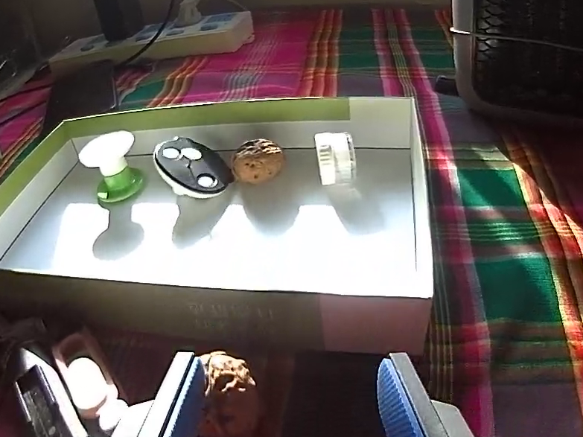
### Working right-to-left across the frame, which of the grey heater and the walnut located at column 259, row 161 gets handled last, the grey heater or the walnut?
the walnut

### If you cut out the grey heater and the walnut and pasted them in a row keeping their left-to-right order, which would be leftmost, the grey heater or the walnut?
the walnut

